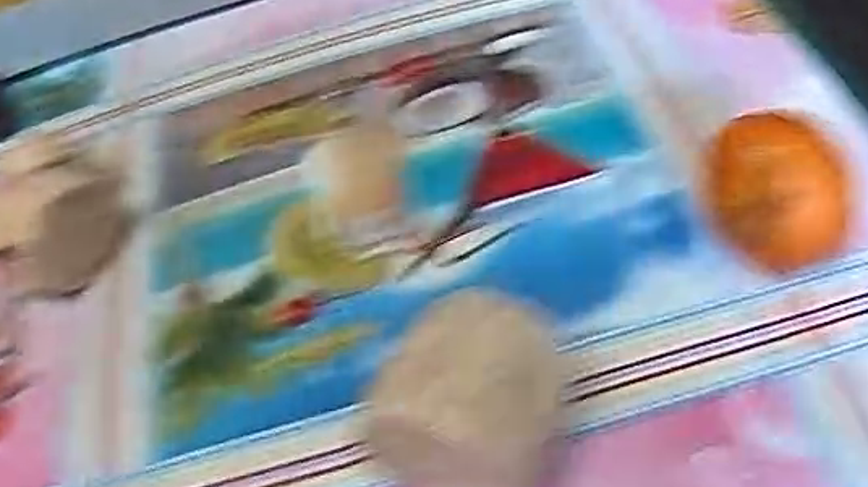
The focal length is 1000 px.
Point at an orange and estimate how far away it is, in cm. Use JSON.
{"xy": [774, 170], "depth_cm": 17.9}
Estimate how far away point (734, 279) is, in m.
0.199
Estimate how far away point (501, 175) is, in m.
0.233
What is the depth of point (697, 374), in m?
0.186
